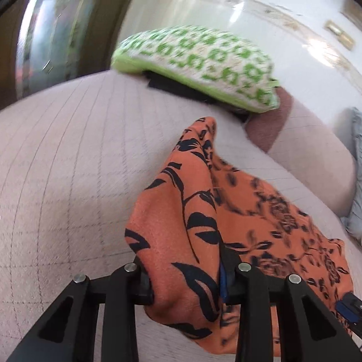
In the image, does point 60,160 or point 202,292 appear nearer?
point 202,292

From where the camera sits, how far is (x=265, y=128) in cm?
49.2

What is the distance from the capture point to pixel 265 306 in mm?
47

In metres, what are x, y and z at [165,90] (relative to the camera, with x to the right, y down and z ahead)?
(-0.048, -0.273, 0.459)

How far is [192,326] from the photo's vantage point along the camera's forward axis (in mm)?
66

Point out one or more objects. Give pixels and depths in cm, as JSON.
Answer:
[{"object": "beige bolster", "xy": [311, 156], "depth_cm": 46.4}, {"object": "beige quilted seat", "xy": [47, 167], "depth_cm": 18.7}]

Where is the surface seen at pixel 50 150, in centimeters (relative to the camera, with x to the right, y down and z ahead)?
(-20.7, -5.2, 20.9)

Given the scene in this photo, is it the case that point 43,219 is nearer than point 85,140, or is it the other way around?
point 43,219

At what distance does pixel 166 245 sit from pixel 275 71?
85.2 centimetres

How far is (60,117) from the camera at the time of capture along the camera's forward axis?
275mm

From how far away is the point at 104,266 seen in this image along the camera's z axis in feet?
0.448

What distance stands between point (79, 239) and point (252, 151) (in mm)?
433

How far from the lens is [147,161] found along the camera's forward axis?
0.260m

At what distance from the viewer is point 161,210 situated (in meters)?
0.094

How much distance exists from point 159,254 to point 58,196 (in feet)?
0.543

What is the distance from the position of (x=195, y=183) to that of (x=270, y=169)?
36.1cm

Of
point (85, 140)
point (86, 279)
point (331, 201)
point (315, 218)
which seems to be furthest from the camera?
point (331, 201)

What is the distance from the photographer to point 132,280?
70 mm
